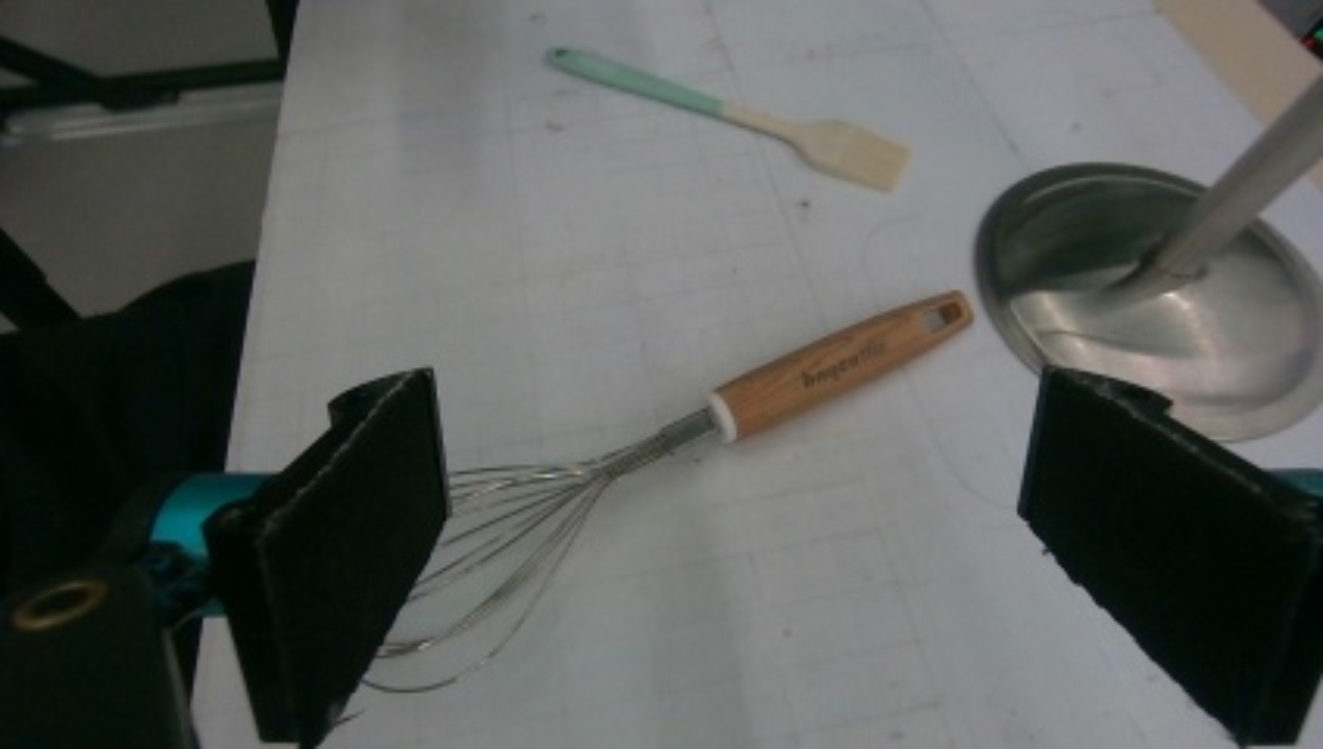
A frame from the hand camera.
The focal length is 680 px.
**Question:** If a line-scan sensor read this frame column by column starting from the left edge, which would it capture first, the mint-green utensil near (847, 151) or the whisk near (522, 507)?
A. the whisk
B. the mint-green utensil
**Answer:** A. the whisk

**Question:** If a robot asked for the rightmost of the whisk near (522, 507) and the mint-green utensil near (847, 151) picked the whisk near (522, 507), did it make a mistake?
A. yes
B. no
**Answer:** A. yes

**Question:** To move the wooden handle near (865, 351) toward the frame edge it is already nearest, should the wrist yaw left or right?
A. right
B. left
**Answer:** B. left

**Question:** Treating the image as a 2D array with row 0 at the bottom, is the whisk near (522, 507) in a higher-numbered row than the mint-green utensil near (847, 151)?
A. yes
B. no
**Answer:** B. no

